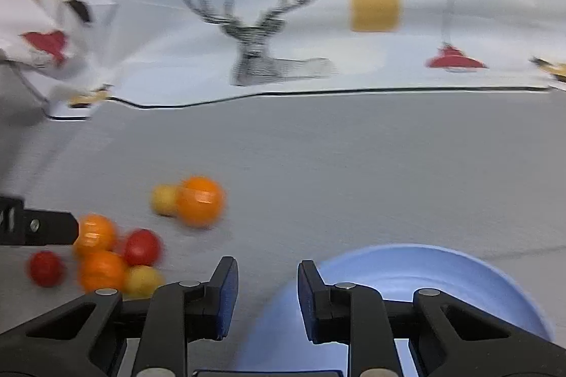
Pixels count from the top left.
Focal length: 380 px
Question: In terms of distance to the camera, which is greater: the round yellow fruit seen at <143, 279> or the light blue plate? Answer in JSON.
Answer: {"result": "round yellow fruit"}

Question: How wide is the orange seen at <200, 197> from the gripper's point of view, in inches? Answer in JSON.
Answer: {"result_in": 1.4}

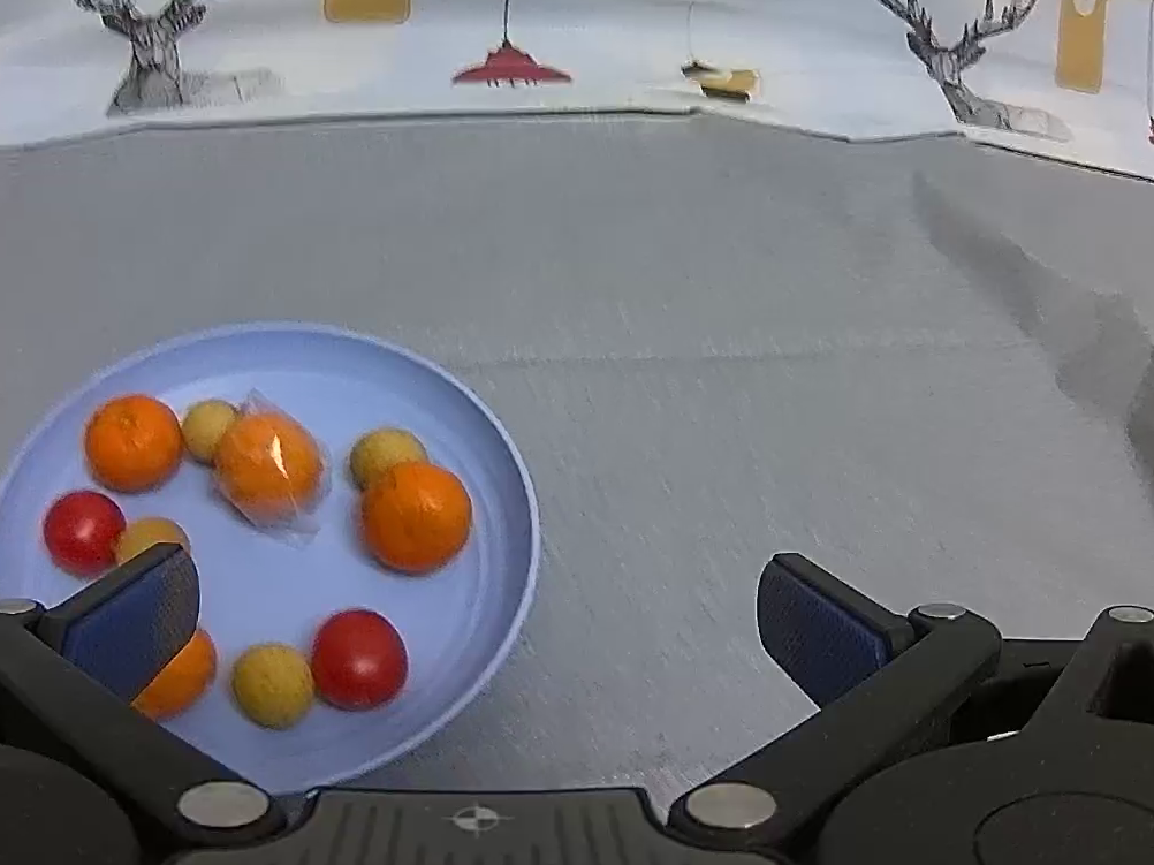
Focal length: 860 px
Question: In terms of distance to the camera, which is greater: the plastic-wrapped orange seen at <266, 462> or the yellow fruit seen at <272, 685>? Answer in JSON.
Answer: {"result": "plastic-wrapped orange"}

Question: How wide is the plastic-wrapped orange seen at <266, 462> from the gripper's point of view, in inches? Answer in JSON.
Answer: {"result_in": 1.6}

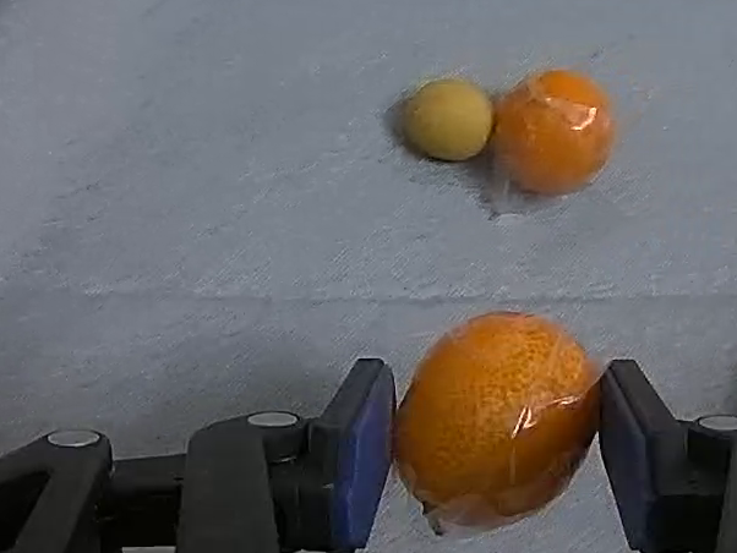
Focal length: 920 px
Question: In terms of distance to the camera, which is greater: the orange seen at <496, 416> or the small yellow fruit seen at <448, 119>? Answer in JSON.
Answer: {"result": "small yellow fruit"}

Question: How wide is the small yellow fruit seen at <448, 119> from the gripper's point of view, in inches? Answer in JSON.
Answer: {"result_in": 1.1}

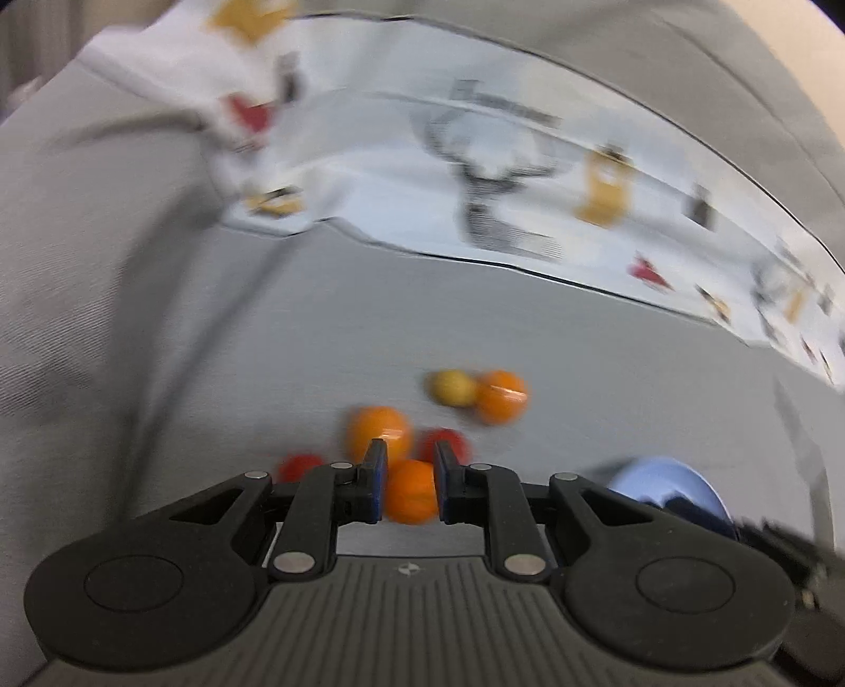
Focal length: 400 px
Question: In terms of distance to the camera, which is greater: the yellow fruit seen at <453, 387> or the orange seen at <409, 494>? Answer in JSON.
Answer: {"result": "yellow fruit"}

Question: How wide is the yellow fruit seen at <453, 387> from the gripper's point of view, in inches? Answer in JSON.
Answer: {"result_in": 1.3}

